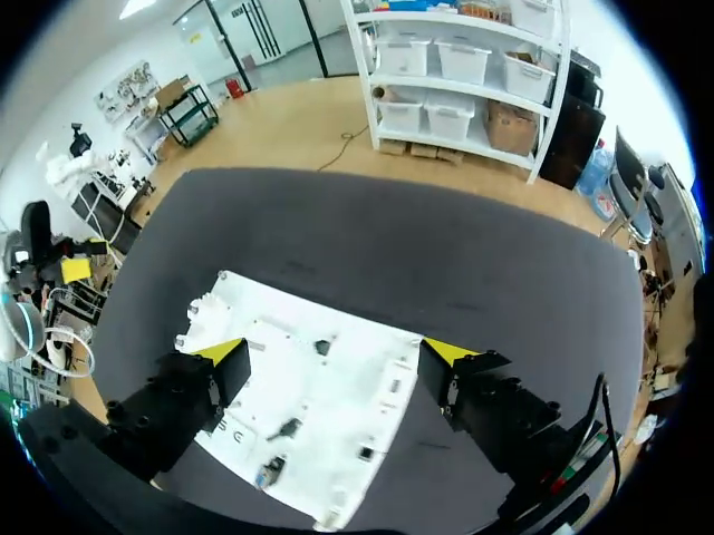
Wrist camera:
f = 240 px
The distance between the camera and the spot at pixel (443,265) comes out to 0.9 feet.
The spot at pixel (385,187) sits 1.2 feet from the camera.
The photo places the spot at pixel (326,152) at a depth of 4.9 feet.
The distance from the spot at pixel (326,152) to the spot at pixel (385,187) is 4.4 feet.
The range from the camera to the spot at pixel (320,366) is 0.8 feet.
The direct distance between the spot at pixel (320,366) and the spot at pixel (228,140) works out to 8.1 feet.
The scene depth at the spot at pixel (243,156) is 5.7 feet.
